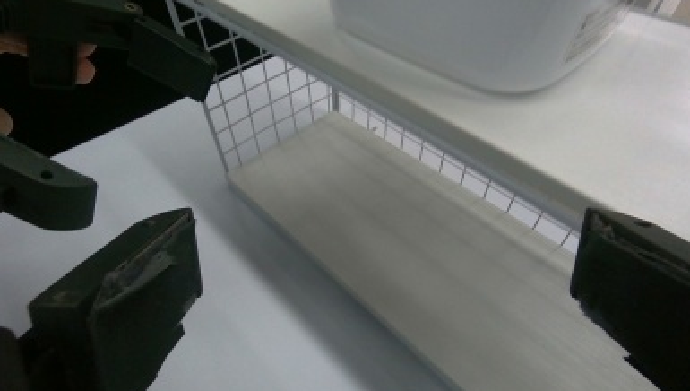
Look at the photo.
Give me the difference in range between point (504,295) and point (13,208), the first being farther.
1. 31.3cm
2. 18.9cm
2.
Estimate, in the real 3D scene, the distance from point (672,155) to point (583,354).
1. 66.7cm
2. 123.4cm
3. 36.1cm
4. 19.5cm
4.
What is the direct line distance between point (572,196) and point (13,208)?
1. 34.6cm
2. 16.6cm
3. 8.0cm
2.
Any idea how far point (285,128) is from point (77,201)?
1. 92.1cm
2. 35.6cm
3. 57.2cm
2.
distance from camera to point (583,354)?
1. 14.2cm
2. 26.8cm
2.
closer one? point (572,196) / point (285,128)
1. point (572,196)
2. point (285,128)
1.
